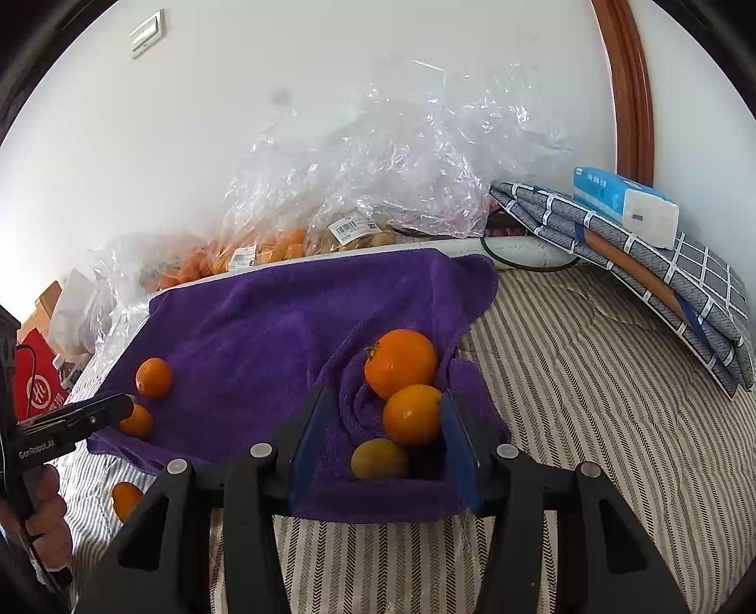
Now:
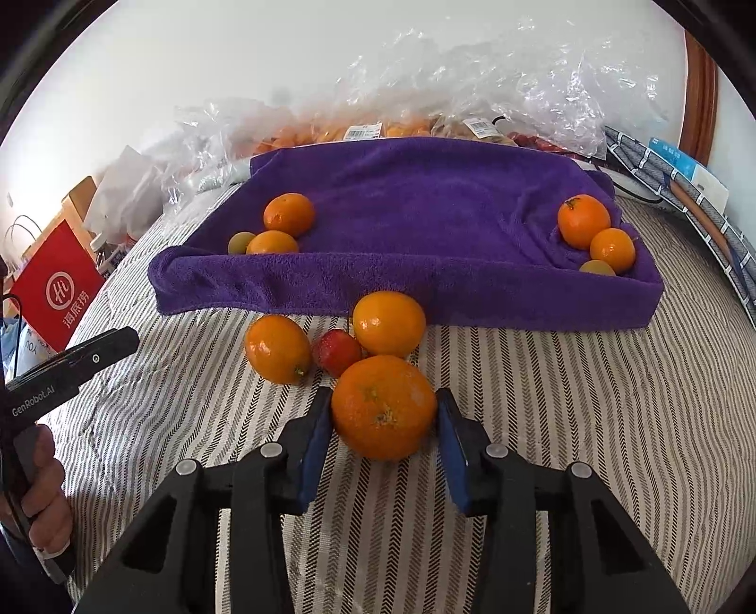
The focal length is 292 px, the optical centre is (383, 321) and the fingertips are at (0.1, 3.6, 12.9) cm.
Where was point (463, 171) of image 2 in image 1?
[309, 299]
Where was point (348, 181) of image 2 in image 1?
[212, 328]
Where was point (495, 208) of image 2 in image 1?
[310, 358]
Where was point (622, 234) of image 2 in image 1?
[427, 390]
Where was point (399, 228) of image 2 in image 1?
[226, 397]
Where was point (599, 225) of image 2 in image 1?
[405, 379]
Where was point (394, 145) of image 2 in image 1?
[245, 284]
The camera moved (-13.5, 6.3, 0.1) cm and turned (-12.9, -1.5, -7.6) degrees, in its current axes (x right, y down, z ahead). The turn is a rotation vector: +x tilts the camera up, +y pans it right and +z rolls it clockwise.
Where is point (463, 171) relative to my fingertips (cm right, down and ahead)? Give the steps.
Match in image 1: (309, 299)
Lens distortion: too large to triangulate
Depth by eye ≈ 25.4 cm
Right of the camera ≈ 8.0 cm
Down from the camera ≈ -14.9 cm
Offset = (right, down, depth) - fingertips = (8.0, -14.9, 25.4) - (0.1, 3.6, 12.9) = (7.9, -18.5, 12.5) cm
Is that point where the fingertips would close? no
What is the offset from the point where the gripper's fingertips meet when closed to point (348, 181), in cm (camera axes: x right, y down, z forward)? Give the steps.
Match in image 1: (212, 328)
Lens distortion: too large to triangulate
Depth by eye ≈ 26.6 cm
Right of the camera ≈ -3.4 cm
Down from the camera ≈ -14.0 cm
Offset = (right, down, depth) - fingertips = (-3.4, -14.0, 26.6) - (0.1, 3.6, 12.9) = (-3.5, -17.6, 13.7) cm
Is that point where the fingertips would close? no
